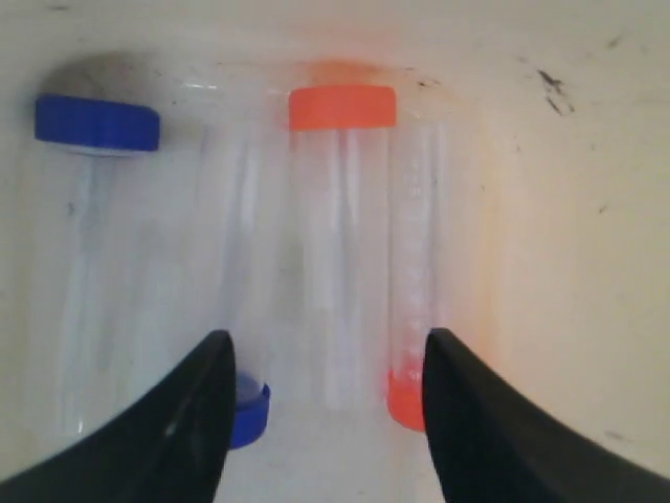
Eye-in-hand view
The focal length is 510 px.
EE-frame delta to the orange cap located at column 405, row 402 (inches):
1.1 to the right; 2.0 down; 2.0 forward
EE-frame delta to the blue cap located at column 66, row 119 (inches):
2.8 to the left; 2.0 up; 1.7 forward
